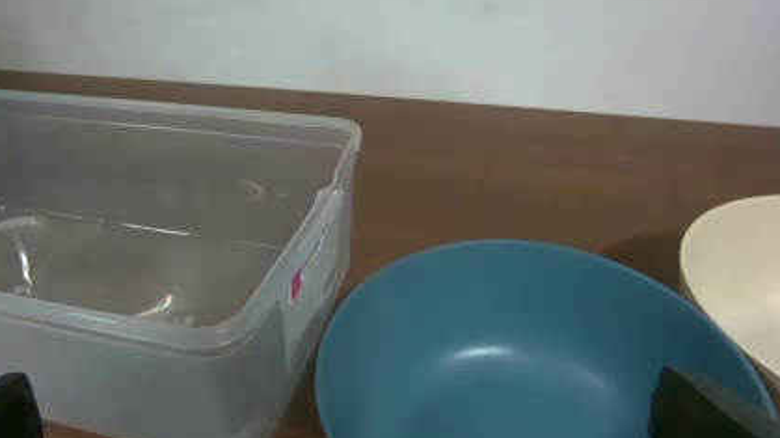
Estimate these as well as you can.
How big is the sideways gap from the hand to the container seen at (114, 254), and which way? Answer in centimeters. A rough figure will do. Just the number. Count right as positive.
-15
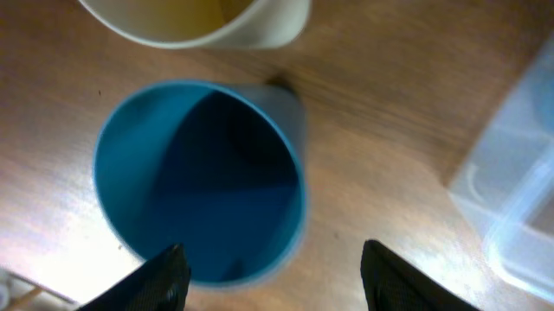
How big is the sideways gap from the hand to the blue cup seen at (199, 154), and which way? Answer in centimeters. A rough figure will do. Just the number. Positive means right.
-6
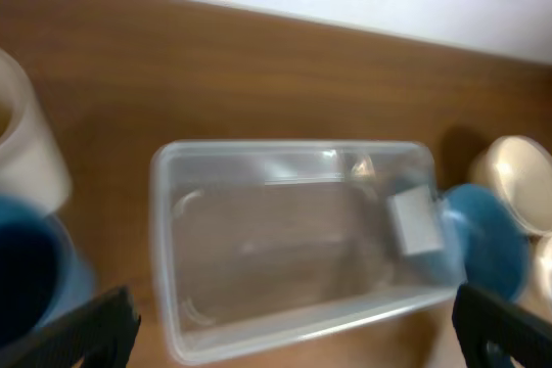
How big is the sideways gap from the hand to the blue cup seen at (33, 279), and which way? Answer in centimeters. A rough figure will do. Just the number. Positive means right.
-24
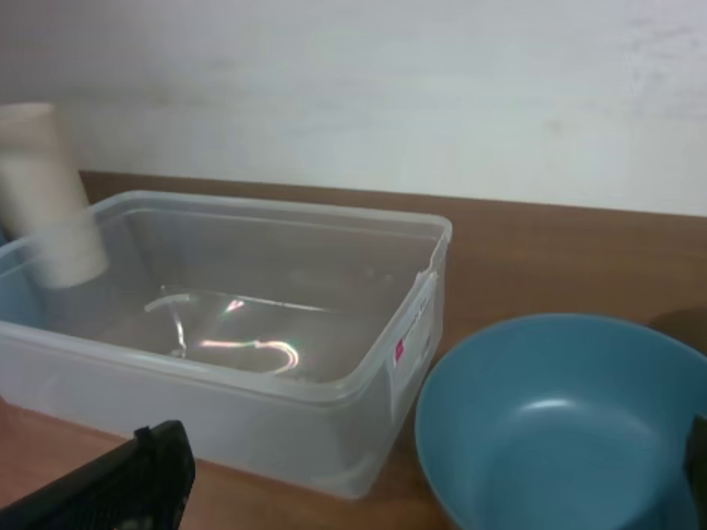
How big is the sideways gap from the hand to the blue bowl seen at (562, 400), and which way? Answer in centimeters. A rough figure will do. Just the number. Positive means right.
9
